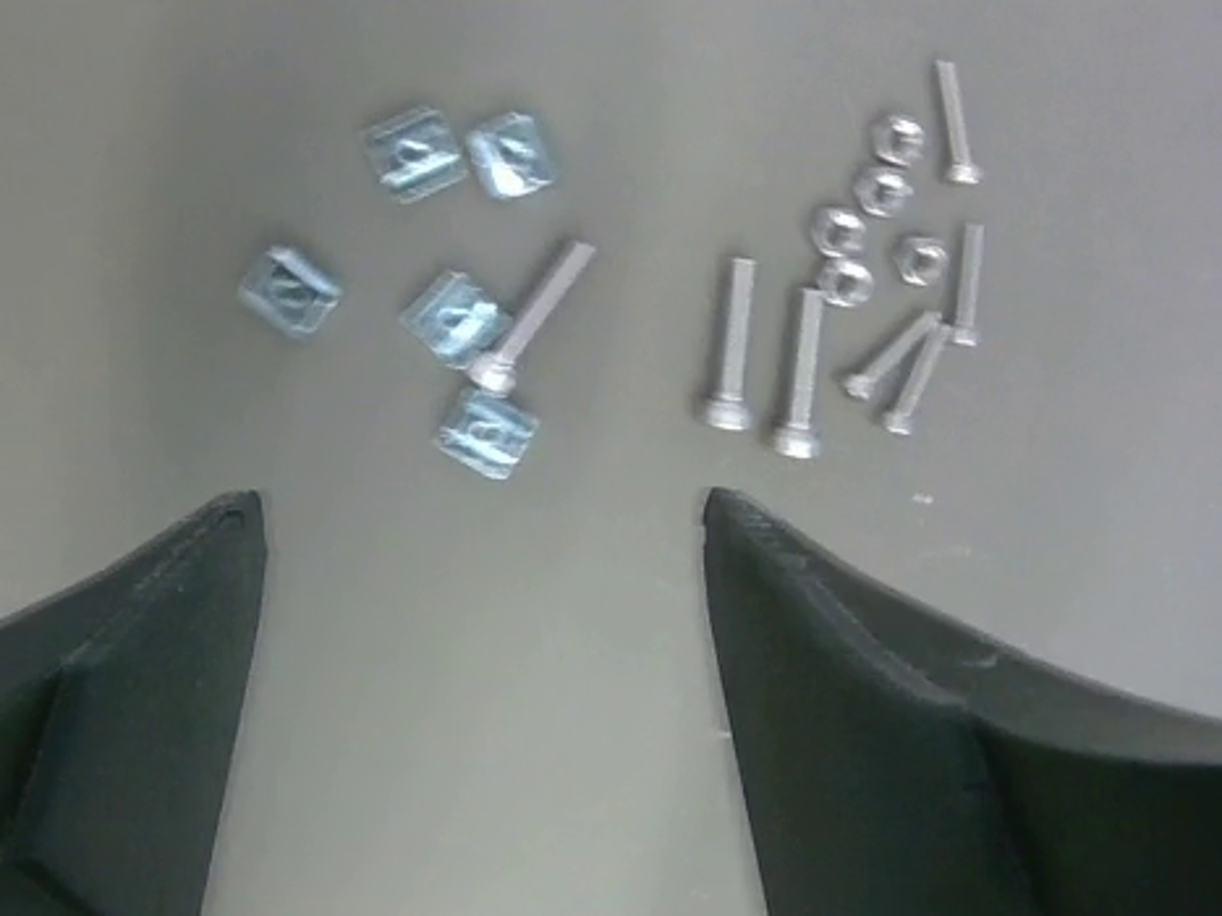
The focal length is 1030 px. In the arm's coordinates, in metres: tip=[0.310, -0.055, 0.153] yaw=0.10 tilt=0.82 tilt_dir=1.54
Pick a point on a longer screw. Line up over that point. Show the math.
Longer screw: pixel (493, 370)
Spot straight below the gripper: (415, 425)
Error right in the picture ~ 0.022 m
Error up in the picture ~ 0.016 m
Picture right, in the arm's axes = (cos(yaw), sin(yaw)) = (cos(0.10), sin(0.10)) = (0.995, 0.100)
Picture up, in the arm's axes = (-sin(yaw), cos(yaw)) = (-0.100, 0.995)
Move = error right * picture right + error up * picture up = 0.022 * (0.995, 0.100) + 0.016 * (-0.100, 0.995) = (0.020, 0.018) m
Goal = tip + move = (0.310, -0.055) + (0.020, 0.018) = (0.330, -0.037) m
Length of the move = sqrt(0.020**2 + 0.018**2) = 0.027 m
Lined up already (within 0.02 m)? 0.027 >= 0.02, so no
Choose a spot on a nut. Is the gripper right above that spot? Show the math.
Nut: pixel (836, 226)
Spot straight below the gripper: (415, 425)
Error right in the picture ~ 0.120 m
Error up in the picture ~ 0.056 m
Picture right, in the arm's axes = (cos(yaw), sin(yaw)) = (cos(0.10), sin(0.10)) = (0.995, 0.100)
Picture up, in the arm's axes = (-sin(yaw), cos(yaw)) = (-0.100, 0.995)
Move = error right * picture right + error up * picture up = 0.120 * (0.995, 0.100) + 0.056 * (-0.100, 0.995) = (0.114, 0.068) m
Goal = tip + move = (0.310, -0.055) + (0.114, 0.068) = (0.424, 0.013) m
Length of the move = sqrt(0.114**2 + 0.068**2) = 0.133 m
Lined up (within 0.02 m)? 0.133 >= 0.02, so no
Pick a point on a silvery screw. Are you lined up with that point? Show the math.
Silvery screw: pixel (794, 435)
Spot straight below the gripper: (415, 425)
Error right in the picture ~ 0.110 m
Error up in the picture ~ -0.004 m
Picture right, in the arm's axes = (cos(yaw), sin(yaw)) = (cos(0.10), sin(0.10)) = (0.995, 0.100)
Picture up, in the arm's axes = (-sin(yaw), cos(yaw)) = (-0.100, 0.995)
Move = error right * picture right + error up * picture up = 0.110 * (0.995, 0.100) + (-0.004) * (-0.100, 0.995) = (0.110, 0.007) m
Goal = tip + move = (0.310, -0.055) + (0.110, 0.007) = (0.420, -0.048) m
Length of the move = sqrt(0.110**2 + 0.007**2) = 0.110 m
Lined up (within 0.02 m)? 0.110 >= 0.02, so no
